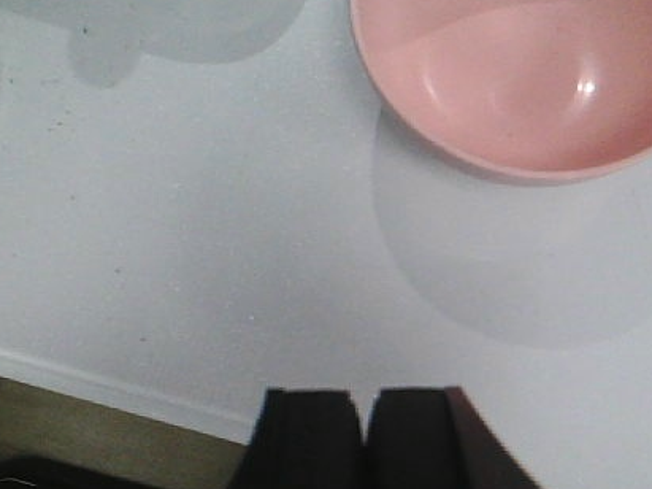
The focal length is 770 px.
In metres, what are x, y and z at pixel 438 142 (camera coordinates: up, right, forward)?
(0.035, 0.038, 0.260)

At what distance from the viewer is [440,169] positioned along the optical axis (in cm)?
31.2

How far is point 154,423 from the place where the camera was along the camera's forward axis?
29.3cm

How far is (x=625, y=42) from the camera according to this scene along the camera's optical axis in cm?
30.6

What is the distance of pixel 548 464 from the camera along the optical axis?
281 mm

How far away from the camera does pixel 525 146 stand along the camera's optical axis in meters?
0.303

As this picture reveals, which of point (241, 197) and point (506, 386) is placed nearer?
point (506, 386)

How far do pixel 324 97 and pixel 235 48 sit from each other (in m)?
0.044

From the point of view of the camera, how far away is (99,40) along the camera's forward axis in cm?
33.3

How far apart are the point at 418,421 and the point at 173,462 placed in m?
1.094

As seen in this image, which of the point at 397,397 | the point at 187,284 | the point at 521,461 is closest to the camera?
the point at 397,397

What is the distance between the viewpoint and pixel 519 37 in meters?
0.315

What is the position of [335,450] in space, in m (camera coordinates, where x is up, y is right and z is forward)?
(-0.024, 0.001, 0.091)

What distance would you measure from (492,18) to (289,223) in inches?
4.61

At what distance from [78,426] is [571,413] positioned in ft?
3.255

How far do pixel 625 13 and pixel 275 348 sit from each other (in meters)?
0.191

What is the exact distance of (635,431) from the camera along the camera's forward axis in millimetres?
283

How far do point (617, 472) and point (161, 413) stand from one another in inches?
6.65

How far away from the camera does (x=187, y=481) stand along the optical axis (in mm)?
1123

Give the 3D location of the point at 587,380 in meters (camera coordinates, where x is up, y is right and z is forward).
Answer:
(-0.051, 0.098, 0.289)

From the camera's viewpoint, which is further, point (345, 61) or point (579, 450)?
point (345, 61)

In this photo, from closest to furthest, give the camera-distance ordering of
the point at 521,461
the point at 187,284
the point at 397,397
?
the point at 397,397
the point at 521,461
the point at 187,284

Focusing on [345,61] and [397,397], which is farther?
[345,61]
